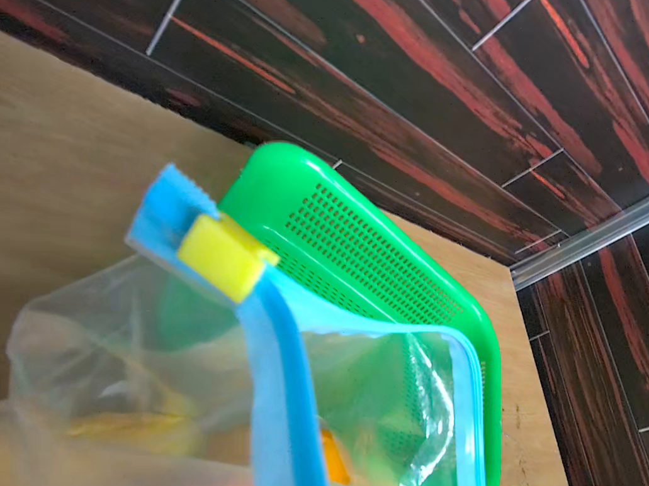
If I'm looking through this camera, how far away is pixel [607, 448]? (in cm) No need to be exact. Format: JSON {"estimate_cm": 64}
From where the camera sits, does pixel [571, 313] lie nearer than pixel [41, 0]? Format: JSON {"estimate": false}
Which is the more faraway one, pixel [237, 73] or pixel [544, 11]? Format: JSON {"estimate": "pixel [237, 73]"}
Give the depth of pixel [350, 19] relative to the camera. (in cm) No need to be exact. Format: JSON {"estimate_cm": 43}
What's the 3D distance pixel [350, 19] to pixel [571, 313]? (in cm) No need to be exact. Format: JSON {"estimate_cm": 66}
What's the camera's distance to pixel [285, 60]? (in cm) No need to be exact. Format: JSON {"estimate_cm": 47}
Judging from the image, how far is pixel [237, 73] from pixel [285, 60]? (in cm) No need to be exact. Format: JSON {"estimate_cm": 5}
